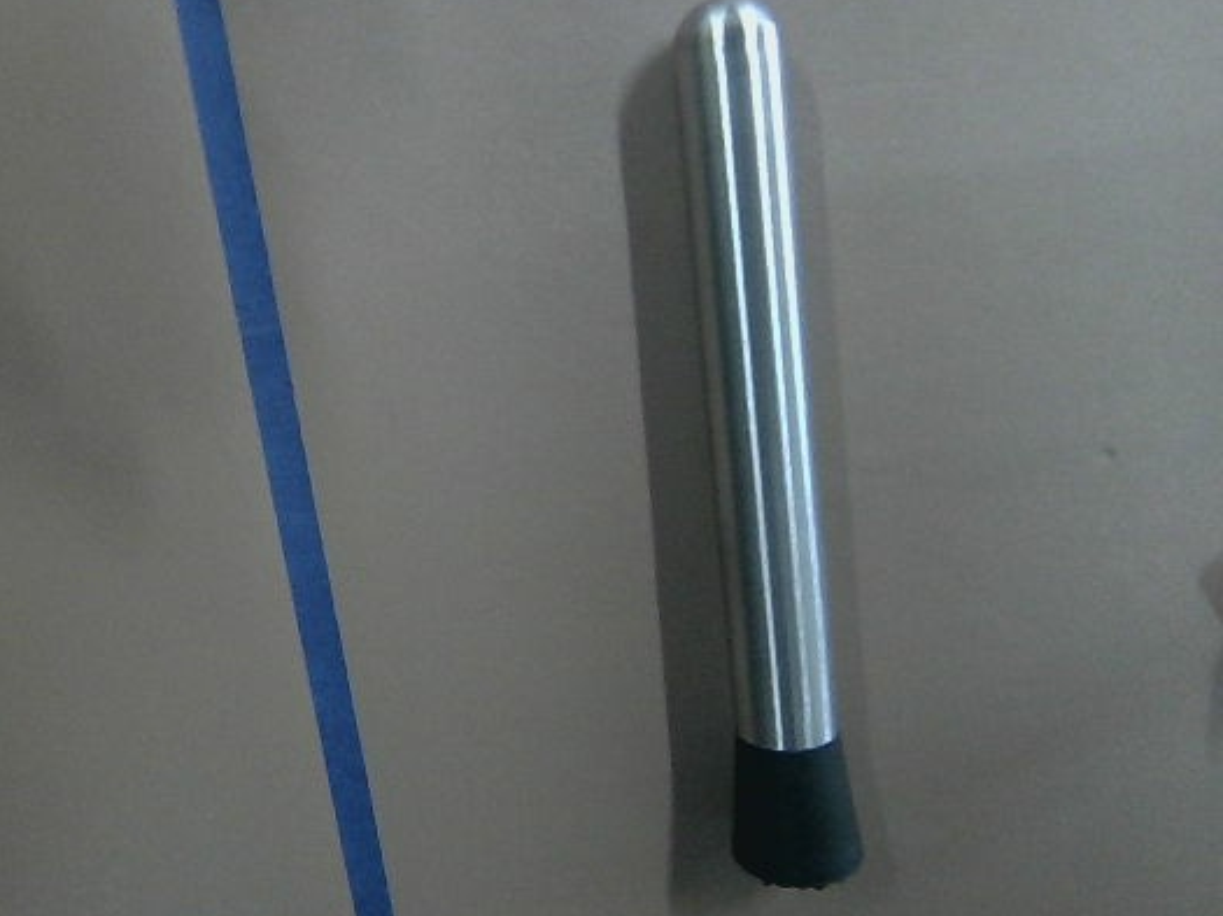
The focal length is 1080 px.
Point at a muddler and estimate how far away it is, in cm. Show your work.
Position in the image: (758, 441)
Edges: (715, 3), (801, 886)
Apparent size = √((801 - 715)² + (886 - 3)²) = 887 px
Real size ≈ 20.8 cm
Distance from the camera = focal length × real size / apparent size = 1080 × 20.8 / 887 = 25.3 cm
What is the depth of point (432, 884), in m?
0.282
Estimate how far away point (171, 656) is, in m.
0.265
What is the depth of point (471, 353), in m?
0.258
